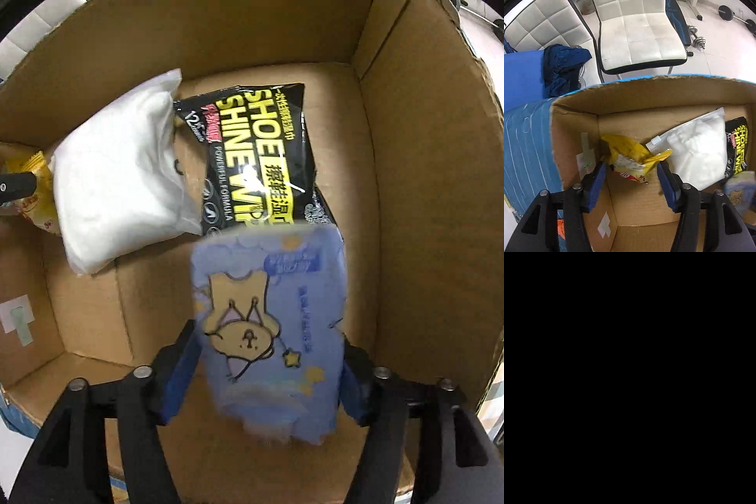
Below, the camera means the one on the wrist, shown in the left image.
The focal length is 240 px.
How far away does the surface at (303, 61) sit from the point where this was shot (metres)? Use a full sentence.
The distance between the camera and the surface at (303, 61) comes out to 0.147 m.

How far away does the surface at (255, 213) sit from the point where this was shot (metres)? Use a full sentence.
The distance between the camera and the surface at (255, 213) comes out to 0.149 m.

How far away does the surface at (92, 237) sit from the point where this was shot (metres)? Use a full sentence.
The distance between the camera and the surface at (92, 237) comes out to 0.141 m.

How far away does the surface at (141, 102) sit from the point where this was shot (metres)? Use a full sentence.
The distance between the camera and the surface at (141, 102) comes out to 0.136 m.

How far away does the surface at (116, 175) sit from the point where this was shot (metres)? Use a full sentence.
The distance between the camera and the surface at (116, 175) comes out to 0.133 m.

How far away does the surface at (308, 211) sit from the point where this was shot (metres)? Use a full sentence.
The distance between the camera and the surface at (308, 211) comes out to 0.150 m.

What's the distance to the surface at (152, 306) from the camera position (metres)? Use a full sentence.
The z-distance from the camera to the surface at (152, 306) is 0.196 m.

